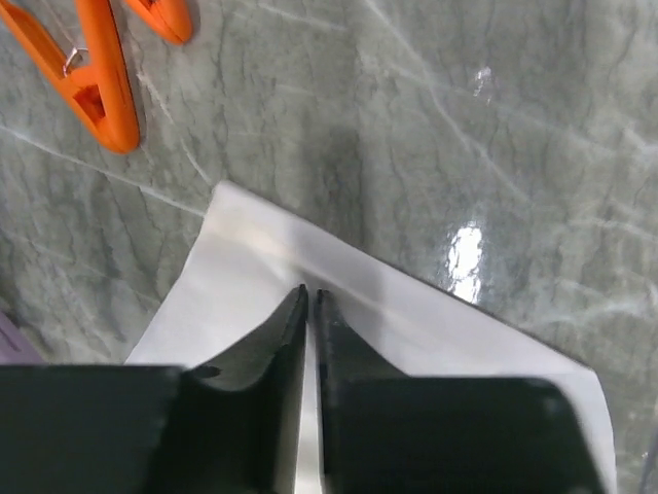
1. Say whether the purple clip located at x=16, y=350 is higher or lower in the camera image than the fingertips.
In the camera image, the purple clip located at x=16, y=350 appears lower than the fingertips.
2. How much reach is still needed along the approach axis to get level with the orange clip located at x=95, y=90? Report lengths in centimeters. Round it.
Looks like 5 centimeters.
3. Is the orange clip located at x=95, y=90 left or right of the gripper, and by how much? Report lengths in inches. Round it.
That's 3 inches left.
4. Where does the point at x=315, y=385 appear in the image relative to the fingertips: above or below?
In the image, the point at x=315, y=385 is below the fingertips.
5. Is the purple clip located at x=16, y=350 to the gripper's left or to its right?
That's left.
